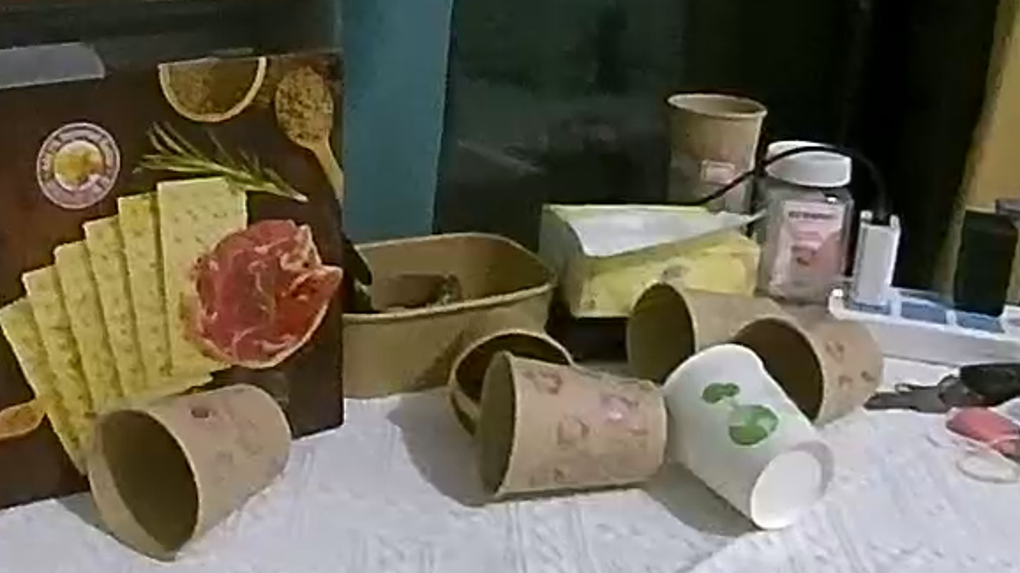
If this photo were printed as a transparency, would the white paper cup @ (745, 439) appear on the right or left when viewed face-up?
(1) right
(2) left
(1) right
Which way would a fan aimed from the white paper cup @ (745, 439) at the brown cup @ (149, 464) push the air, right or left as seen by the camera?
(1) right
(2) left
(2) left
